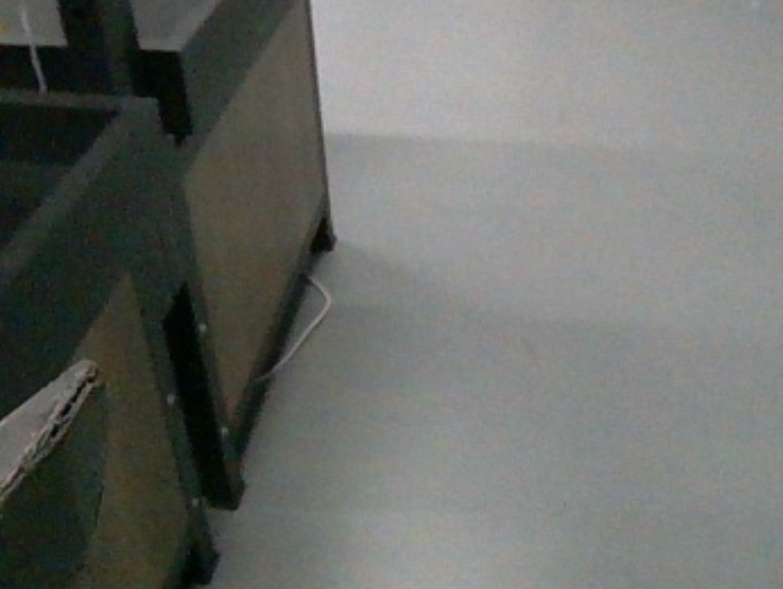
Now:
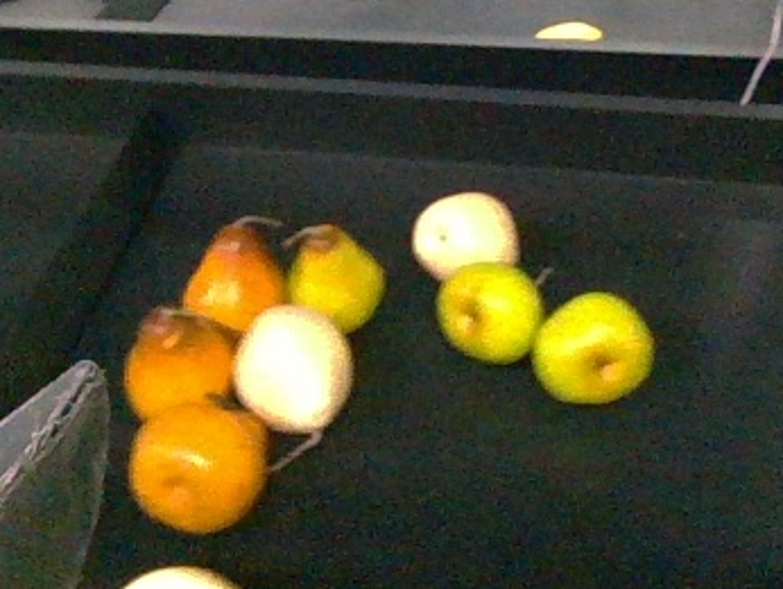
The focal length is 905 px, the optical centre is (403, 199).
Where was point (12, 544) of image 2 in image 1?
on the gripper
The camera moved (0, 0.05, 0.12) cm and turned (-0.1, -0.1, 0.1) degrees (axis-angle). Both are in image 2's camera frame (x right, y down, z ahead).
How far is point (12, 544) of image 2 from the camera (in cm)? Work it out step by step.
Same point in image 1: it moves with the camera, so can't triangulate
Estimated depth ≈ 7.9 cm
